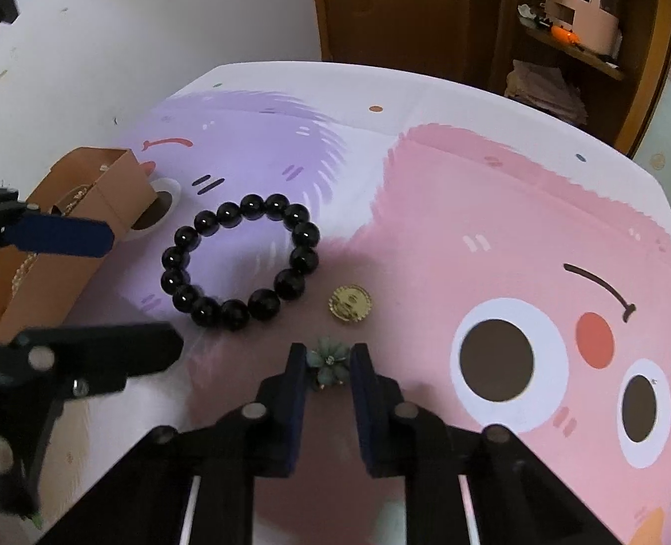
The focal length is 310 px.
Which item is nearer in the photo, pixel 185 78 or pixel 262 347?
pixel 262 347

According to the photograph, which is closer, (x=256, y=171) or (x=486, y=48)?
(x=256, y=171)

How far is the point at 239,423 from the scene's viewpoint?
0.070 m

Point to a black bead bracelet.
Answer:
(239,267)

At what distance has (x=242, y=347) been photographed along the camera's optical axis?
0.136 meters

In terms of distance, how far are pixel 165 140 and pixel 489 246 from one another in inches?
11.96

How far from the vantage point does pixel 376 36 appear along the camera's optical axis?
1102mm

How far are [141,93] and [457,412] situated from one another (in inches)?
39.21

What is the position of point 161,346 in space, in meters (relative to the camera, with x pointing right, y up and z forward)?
(-0.051, -0.022, 0.078)

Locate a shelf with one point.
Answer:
(568, 49)

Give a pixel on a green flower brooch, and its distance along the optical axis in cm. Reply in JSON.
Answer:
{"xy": [327, 366], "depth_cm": 12.4}

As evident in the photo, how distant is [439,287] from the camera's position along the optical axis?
0.482 ft

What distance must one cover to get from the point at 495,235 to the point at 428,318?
72 mm

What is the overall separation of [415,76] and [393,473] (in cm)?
36.7

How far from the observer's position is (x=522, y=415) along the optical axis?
108 millimetres

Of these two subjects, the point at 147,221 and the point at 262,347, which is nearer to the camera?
the point at 262,347

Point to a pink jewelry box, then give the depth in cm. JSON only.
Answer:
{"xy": [78, 209], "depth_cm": 13.9}

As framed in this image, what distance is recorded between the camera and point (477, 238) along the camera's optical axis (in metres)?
0.162

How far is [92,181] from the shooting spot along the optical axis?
0.719ft

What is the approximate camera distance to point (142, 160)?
0.783ft

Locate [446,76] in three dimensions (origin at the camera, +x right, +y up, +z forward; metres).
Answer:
(0.517, 0.904, 1.129)
